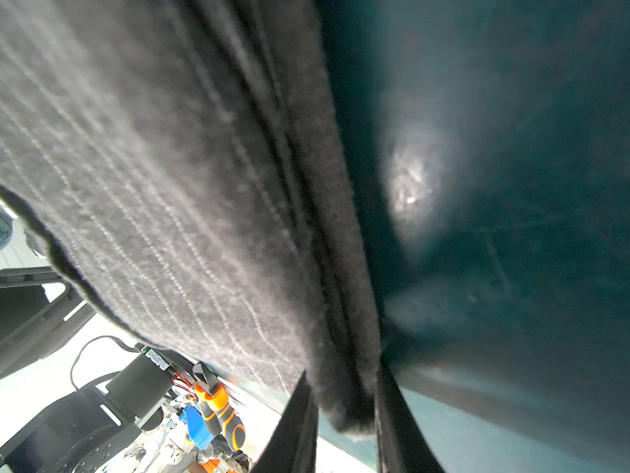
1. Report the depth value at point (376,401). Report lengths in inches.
3.2 inches.
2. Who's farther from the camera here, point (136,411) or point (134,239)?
Point (136,411).
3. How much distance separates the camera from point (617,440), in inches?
2.1 inches.
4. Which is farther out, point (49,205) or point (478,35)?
Point (49,205).
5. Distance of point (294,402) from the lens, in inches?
3.0 inches.
